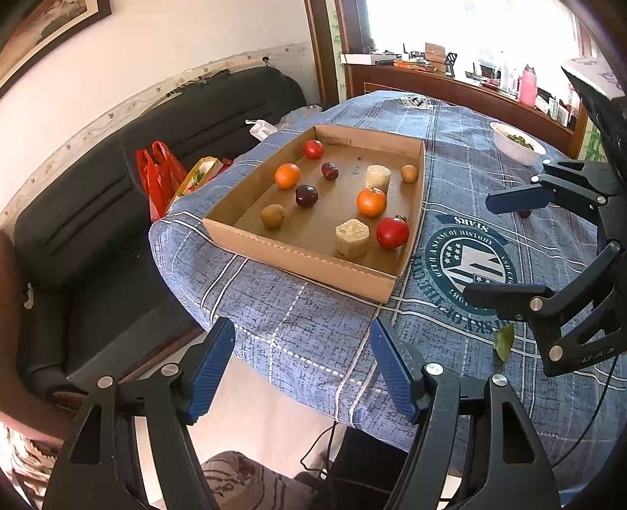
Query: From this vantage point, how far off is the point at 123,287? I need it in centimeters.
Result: 72.5
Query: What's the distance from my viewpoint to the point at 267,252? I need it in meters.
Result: 0.221
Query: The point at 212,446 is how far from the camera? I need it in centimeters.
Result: 63.7
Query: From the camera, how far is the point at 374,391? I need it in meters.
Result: 0.153
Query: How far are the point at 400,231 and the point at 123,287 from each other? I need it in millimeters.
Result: 968
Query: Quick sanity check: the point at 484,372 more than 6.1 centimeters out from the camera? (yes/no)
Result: Yes
